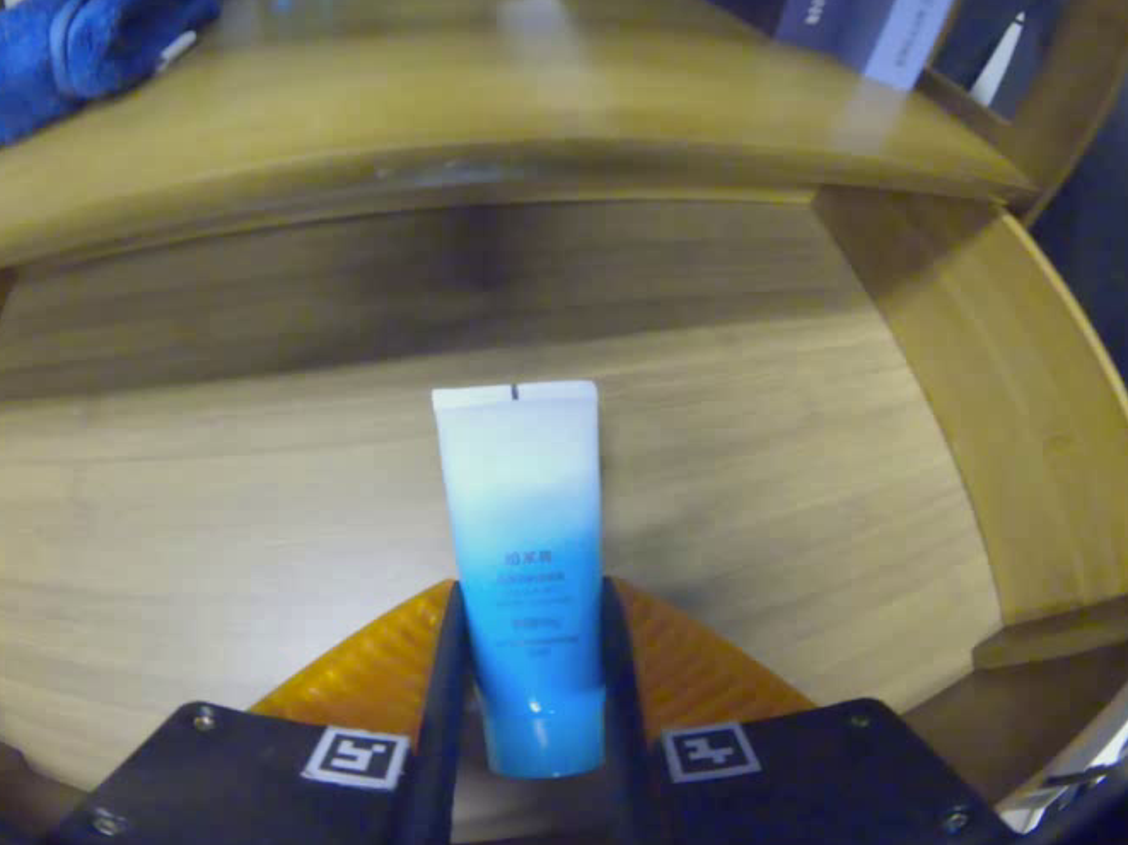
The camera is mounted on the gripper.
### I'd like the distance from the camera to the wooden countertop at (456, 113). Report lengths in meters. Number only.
0.128

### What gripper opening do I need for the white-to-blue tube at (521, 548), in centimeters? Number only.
3.4

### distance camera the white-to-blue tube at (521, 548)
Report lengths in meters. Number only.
0.123

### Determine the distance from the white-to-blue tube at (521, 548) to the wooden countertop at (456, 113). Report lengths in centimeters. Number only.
12.5

